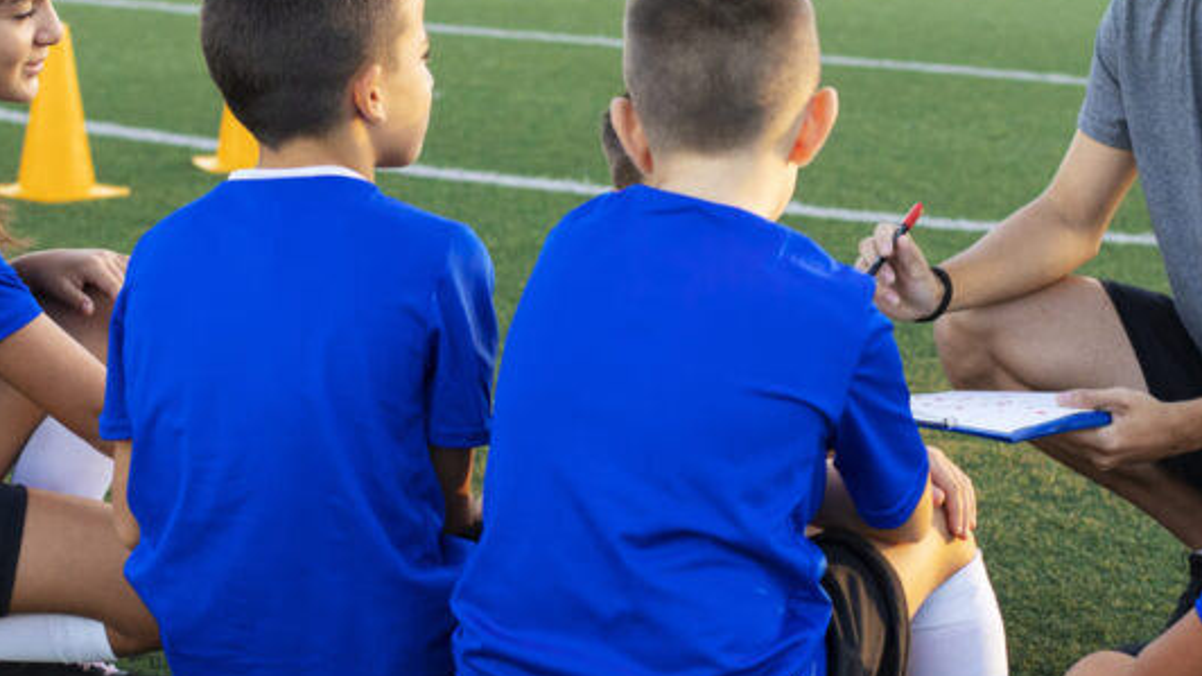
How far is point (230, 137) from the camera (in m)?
7.86
